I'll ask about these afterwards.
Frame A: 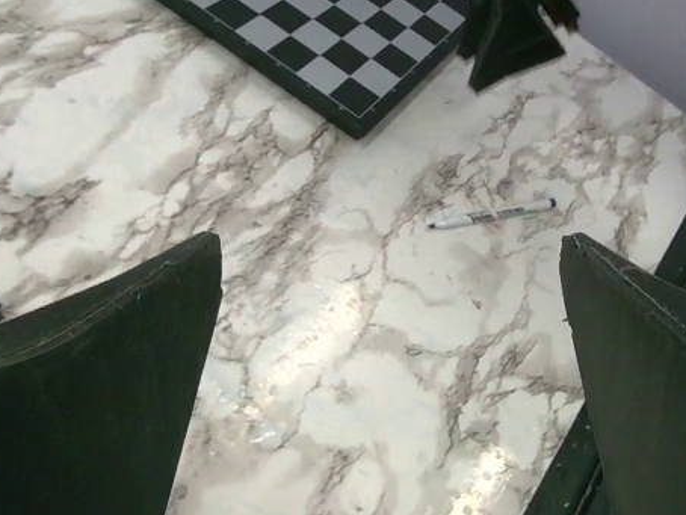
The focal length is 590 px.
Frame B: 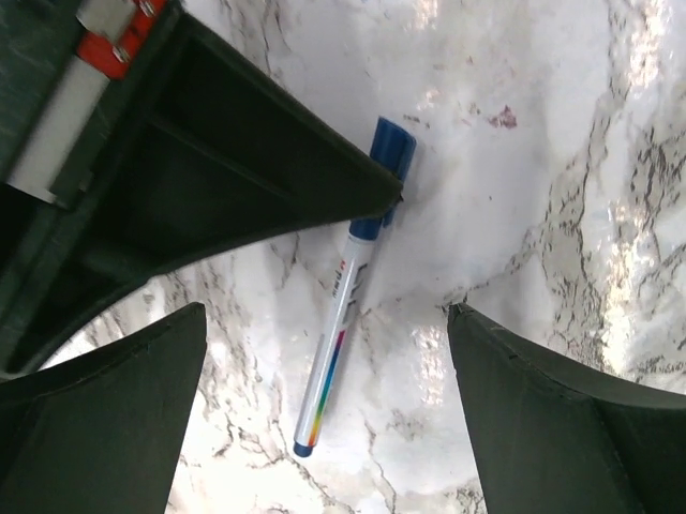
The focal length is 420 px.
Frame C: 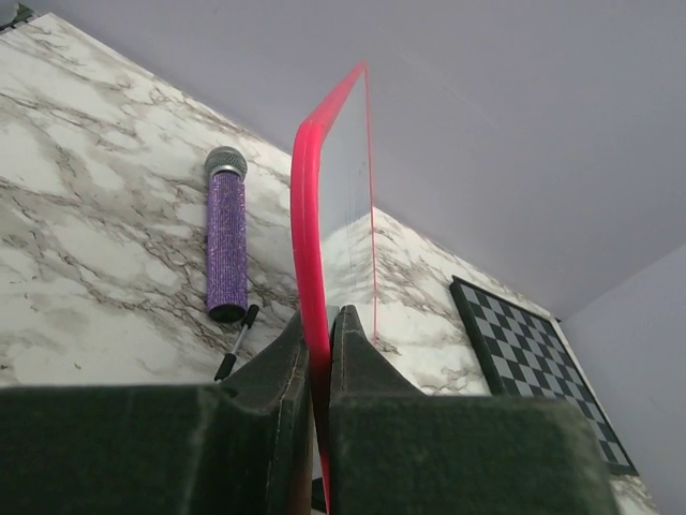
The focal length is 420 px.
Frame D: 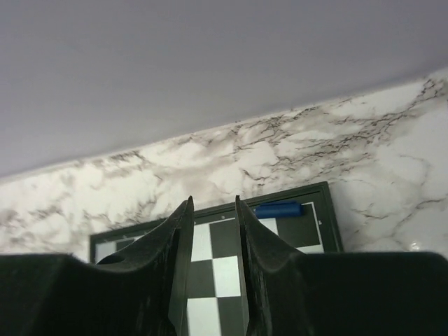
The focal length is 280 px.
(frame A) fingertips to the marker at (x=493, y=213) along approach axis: 23.3 cm
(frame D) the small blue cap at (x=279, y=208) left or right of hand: right
